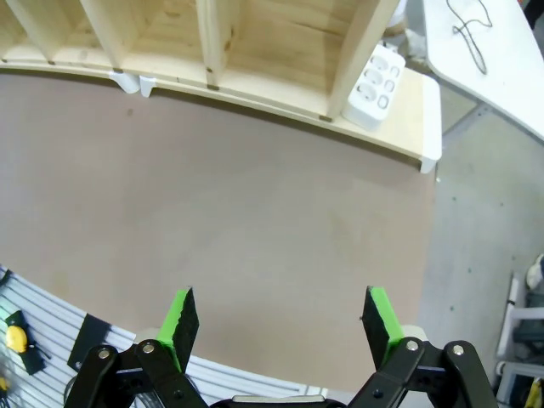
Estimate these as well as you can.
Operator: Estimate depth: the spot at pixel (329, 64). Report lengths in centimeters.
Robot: 49.4 cm.
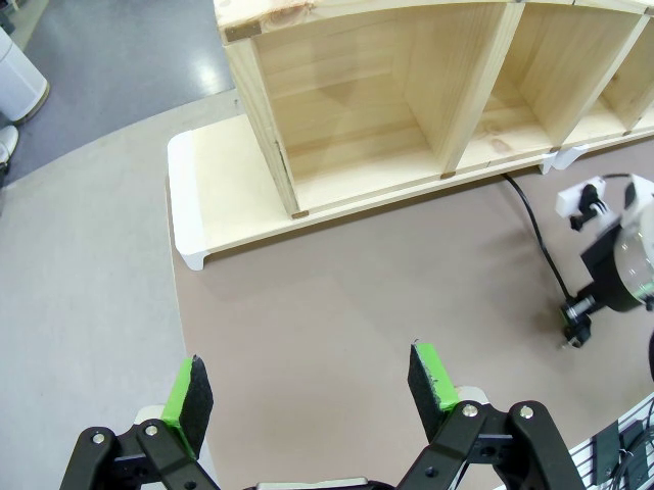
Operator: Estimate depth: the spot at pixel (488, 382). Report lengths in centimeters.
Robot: 42.2 cm.
